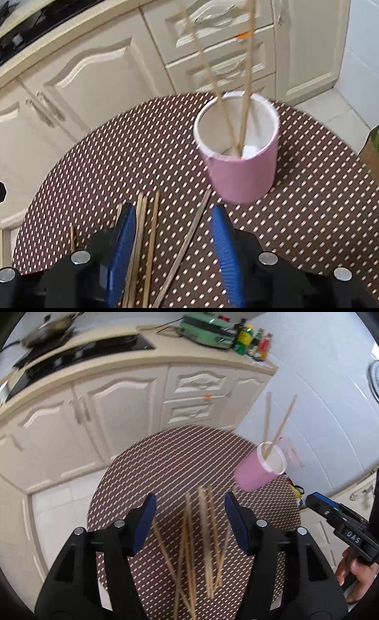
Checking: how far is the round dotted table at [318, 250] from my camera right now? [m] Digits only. 0.244
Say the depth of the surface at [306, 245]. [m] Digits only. 0.251
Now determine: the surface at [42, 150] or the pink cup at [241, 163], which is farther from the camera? surface at [42, 150]
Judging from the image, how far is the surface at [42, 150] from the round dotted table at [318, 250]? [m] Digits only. 0.897
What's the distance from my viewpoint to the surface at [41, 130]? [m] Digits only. 0.749
